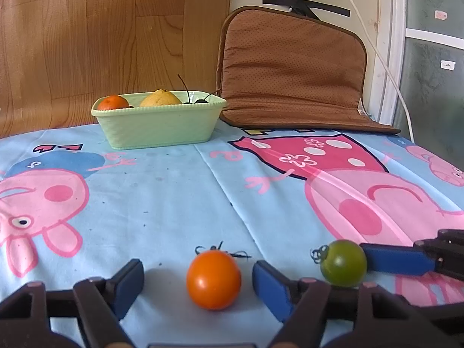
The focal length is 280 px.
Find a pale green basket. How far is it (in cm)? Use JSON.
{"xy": [157, 123], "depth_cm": 31.6}
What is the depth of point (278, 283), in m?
0.11
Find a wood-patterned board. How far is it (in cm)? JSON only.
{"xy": [63, 25], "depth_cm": 38.7}
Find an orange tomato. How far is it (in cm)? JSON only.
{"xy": [214, 280], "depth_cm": 13.2}
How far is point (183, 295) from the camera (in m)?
0.15
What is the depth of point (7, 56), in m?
0.39
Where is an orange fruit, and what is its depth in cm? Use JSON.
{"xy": [114, 103], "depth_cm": 30.7}
